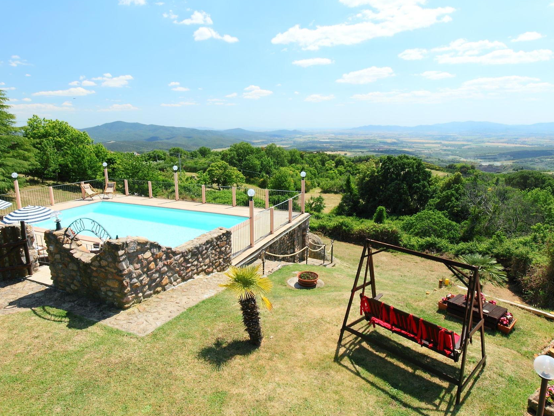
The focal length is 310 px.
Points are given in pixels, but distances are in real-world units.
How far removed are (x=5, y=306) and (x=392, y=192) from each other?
30.6 m

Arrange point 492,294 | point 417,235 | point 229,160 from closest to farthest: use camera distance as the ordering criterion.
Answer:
1. point 492,294
2. point 417,235
3. point 229,160

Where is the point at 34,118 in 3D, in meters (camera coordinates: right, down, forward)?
(-23.51, -8.62, 28.92)

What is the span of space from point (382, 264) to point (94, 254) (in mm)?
13792

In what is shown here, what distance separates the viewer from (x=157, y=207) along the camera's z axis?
15959mm

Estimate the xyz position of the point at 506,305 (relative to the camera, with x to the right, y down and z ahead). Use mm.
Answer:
(5649, 2393, 7982)

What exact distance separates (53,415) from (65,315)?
2.68 metres

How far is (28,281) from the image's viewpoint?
7670 mm

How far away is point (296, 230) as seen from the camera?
14151 millimetres

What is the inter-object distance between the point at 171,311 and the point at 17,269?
4603 mm

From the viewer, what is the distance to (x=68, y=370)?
4686 mm

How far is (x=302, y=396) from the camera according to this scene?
177 inches

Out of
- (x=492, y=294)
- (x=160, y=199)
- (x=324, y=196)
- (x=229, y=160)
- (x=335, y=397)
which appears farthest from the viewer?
(x=229, y=160)

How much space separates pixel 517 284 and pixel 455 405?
41.8 ft

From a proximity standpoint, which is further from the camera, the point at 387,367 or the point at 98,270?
the point at 98,270

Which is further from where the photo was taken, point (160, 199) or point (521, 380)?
point (160, 199)

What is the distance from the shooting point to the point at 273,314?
21.8 ft

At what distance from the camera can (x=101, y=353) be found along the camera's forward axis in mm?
5106

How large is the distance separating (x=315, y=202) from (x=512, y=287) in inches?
741

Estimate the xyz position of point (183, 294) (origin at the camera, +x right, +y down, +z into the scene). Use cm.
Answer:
(-222, 204, 732)

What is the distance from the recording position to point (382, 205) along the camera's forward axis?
3207 cm

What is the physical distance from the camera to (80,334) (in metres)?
5.59

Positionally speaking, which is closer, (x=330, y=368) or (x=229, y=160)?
(x=330, y=368)
